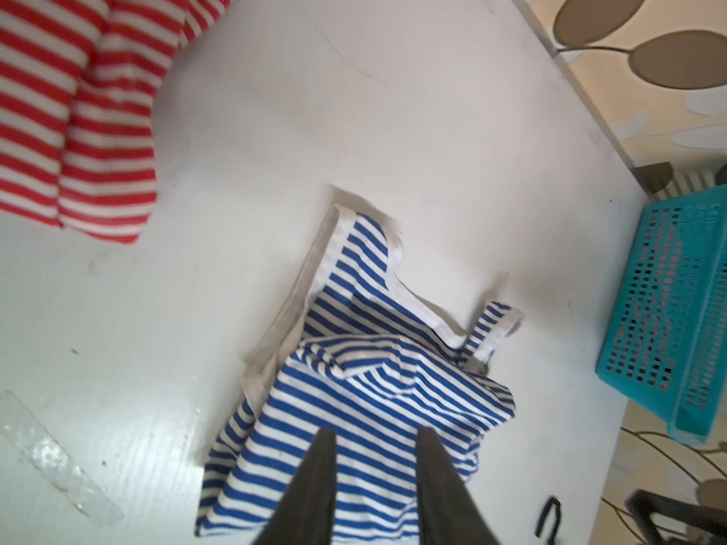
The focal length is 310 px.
Prompt: depth check: pixel 487,417 beyond pixel 720,187?
Response: No.

Prompt: Which is closest to the camera between pixel 122,391 and pixel 610,509?
Response: Pixel 122,391.

Prompt: If you measured straight from pixel 610,509 to pixel 253,459 with a ruler, what would you get?
Response: 30.3 inches.

Prompt: how far away is pixel 185,98 from the camera in this shot
Response: 6.8 inches.

Prompt: does the camera sit more than 6 inches from pixel 253,459
Response: Yes.

Prompt: Determine whether pixel 54,63 is located at a distance greater than 3 inches from the camera.
Response: Yes.

